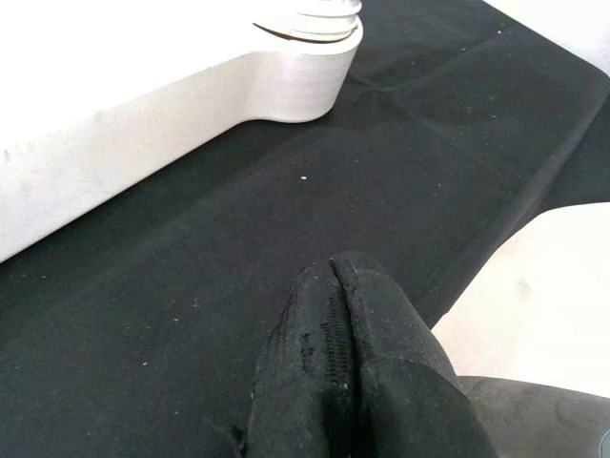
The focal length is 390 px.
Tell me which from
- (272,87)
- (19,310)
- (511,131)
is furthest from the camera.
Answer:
(511,131)

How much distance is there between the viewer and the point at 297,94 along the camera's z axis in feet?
0.749

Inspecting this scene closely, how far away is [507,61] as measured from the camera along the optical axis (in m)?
0.377

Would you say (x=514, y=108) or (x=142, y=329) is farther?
(x=514, y=108)

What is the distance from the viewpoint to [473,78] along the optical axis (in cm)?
34.1

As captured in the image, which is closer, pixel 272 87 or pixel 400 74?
pixel 272 87

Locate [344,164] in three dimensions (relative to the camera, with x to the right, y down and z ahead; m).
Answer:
(0.023, -0.040, 0.245)

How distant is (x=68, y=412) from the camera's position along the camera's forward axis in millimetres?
141

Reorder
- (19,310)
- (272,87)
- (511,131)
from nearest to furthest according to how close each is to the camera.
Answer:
(19,310), (272,87), (511,131)

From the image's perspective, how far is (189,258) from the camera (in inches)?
7.34

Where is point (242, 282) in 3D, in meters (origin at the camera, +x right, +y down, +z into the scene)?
(-0.031, 0.026, 0.186)

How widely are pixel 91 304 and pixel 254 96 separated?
132 millimetres

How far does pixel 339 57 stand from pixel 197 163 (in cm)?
10.0

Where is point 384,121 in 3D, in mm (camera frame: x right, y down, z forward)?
(55, -76, 277)

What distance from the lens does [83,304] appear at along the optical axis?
0.162 m

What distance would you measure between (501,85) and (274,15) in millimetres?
251

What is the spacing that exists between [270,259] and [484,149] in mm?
150

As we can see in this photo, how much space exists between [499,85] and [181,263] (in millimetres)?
320

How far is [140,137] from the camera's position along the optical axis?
169 millimetres

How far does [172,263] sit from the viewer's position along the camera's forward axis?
182mm

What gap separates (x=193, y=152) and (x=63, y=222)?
0.078 metres

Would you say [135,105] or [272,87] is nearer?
[135,105]

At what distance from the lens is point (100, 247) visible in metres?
0.177
